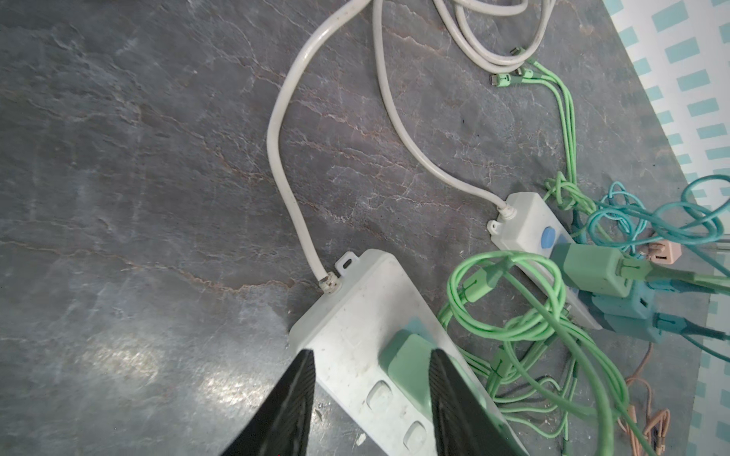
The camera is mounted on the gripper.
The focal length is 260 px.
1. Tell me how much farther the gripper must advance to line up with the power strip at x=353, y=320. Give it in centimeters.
4.6 cm
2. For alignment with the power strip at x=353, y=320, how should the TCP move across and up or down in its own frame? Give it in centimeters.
left by 0.8 cm; down by 2.7 cm
